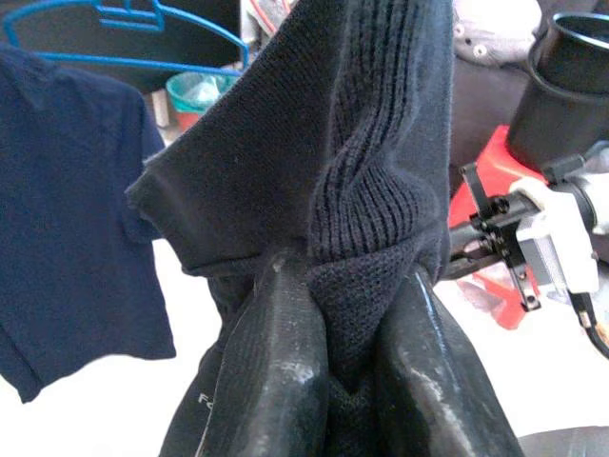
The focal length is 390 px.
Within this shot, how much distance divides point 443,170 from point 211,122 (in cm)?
6.2

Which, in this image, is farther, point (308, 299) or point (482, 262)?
point (482, 262)

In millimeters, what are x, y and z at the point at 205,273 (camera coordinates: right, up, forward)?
(-40, -18, 150)

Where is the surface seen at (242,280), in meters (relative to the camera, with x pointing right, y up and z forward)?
(-0.024, -0.019, 0.141)

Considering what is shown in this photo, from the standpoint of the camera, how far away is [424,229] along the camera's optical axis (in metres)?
0.07

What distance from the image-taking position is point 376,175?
66 mm

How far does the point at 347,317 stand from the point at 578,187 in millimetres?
303

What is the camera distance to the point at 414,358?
56 millimetres

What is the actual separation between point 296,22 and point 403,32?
2.6 centimetres

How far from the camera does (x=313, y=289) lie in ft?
0.21

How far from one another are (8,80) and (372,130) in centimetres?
45.6

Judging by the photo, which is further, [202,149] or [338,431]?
[202,149]

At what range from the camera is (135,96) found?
423 mm

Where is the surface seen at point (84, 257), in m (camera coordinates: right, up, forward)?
(-0.311, -0.041, 0.533)

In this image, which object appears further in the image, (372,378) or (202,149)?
(202,149)

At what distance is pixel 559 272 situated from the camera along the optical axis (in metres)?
0.23

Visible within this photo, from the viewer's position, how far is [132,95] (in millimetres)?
422

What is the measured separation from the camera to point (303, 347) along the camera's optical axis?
0.184ft

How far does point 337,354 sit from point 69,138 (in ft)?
1.54

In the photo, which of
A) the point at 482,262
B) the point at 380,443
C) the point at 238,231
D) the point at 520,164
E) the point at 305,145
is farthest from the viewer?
the point at 520,164

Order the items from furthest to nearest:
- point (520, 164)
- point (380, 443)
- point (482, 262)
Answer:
point (520, 164) → point (482, 262) → point (380, 443)

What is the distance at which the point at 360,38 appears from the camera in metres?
0.06
